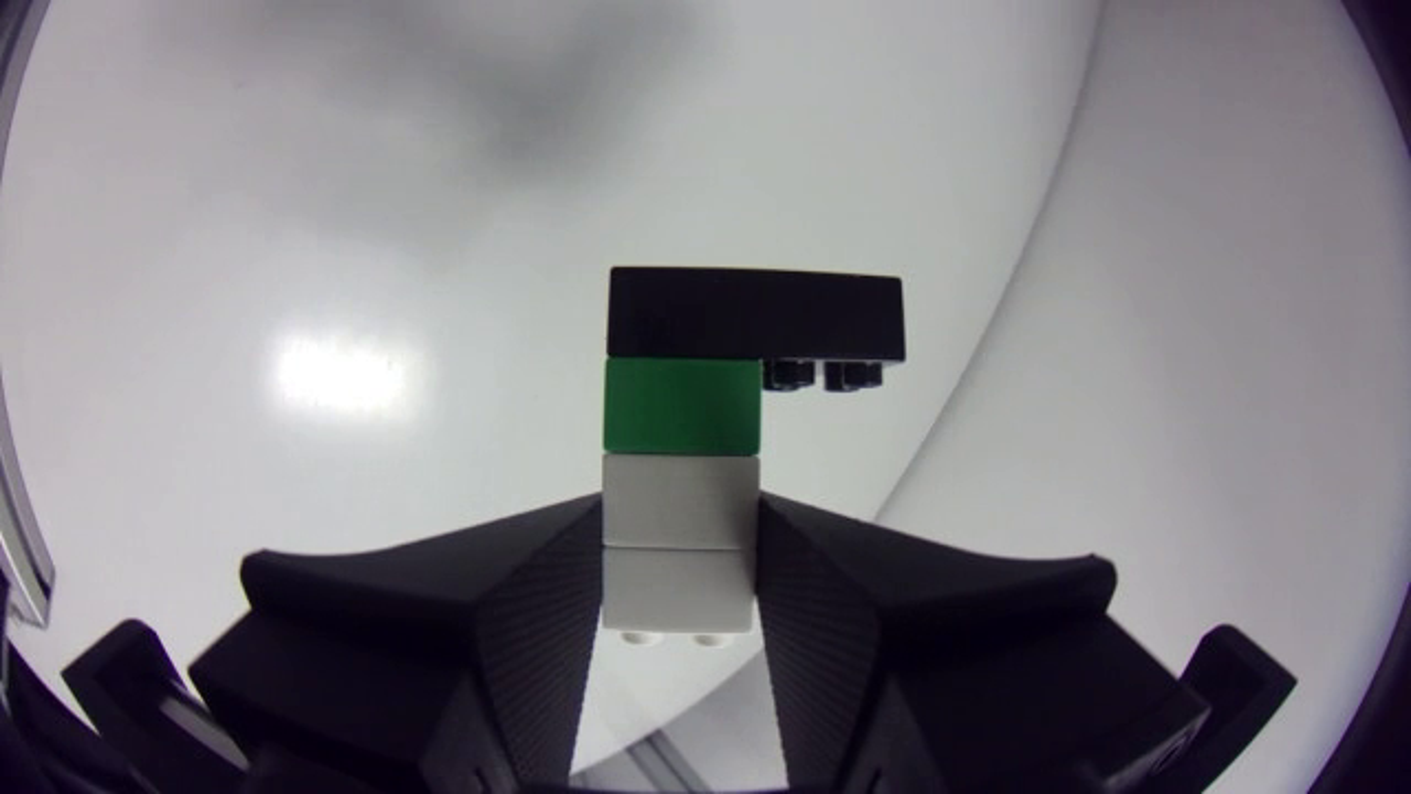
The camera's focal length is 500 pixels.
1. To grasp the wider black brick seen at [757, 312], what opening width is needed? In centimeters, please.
1.8 cm
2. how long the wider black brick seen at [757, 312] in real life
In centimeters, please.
6.4 cm
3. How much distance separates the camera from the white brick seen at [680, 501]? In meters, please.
0.101 m
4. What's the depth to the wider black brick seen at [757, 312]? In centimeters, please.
10.3 cm
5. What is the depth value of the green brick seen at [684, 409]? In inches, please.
4.0 in
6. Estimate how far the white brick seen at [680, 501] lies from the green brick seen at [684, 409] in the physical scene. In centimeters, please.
1.9 cm
